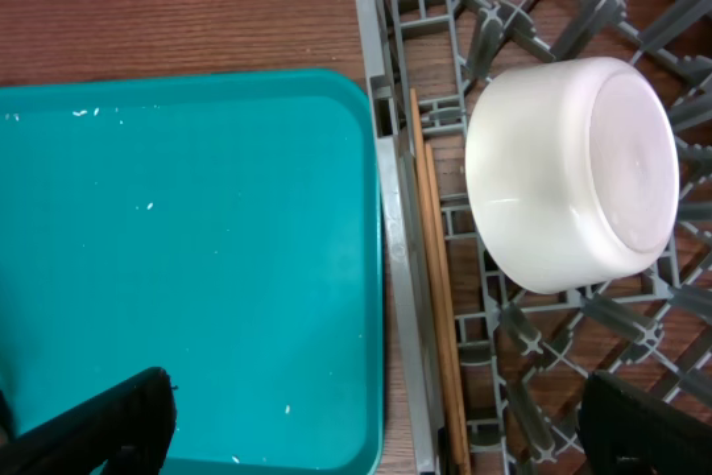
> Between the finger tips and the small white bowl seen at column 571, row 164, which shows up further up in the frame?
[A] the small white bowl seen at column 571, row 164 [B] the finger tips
[A]
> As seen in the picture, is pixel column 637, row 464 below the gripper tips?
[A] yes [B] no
[A]
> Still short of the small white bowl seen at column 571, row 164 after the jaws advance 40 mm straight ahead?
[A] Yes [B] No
[A]
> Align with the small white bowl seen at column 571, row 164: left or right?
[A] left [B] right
[B]
